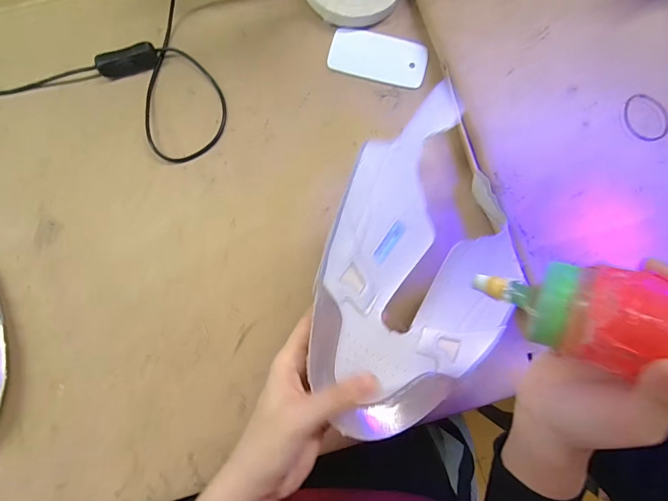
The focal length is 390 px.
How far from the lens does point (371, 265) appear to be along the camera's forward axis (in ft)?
0.946

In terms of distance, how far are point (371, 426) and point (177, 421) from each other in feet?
0.628

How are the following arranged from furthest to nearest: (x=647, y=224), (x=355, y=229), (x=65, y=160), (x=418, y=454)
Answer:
(x=418, y=454) > (x=65, y=160) > (x=647, y=224) > (x=355, y=229)

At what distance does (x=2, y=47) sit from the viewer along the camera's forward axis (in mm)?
424

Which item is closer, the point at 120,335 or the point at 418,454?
the point at 120,335

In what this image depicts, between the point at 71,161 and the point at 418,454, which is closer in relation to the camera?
the point at 71,161

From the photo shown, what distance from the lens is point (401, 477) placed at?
515mm

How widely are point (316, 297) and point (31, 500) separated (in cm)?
33.3

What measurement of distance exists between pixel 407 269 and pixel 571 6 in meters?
0.331

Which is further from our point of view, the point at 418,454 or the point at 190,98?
the point at 418,454

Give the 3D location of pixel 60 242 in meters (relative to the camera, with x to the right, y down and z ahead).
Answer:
(-0.272, -0.008, 0.384)

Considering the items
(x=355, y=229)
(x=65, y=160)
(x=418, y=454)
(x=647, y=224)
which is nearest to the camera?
(x=355, y=229)

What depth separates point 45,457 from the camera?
0.352 m

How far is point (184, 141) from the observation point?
399mm

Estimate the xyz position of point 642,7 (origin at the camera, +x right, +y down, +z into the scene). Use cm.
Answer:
(31.9, -25.2, 40.0)

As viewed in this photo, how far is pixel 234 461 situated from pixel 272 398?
47 mm

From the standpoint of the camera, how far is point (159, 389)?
14.30 inches

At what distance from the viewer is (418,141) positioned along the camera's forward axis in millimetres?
311

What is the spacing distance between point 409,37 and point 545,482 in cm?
42.4

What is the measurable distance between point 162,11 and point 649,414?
0.526m

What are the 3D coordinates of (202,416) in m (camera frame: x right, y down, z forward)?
(-0.122, 0.154, 0.358)

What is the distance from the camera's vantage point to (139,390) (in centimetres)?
36.4

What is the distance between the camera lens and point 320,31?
417mm
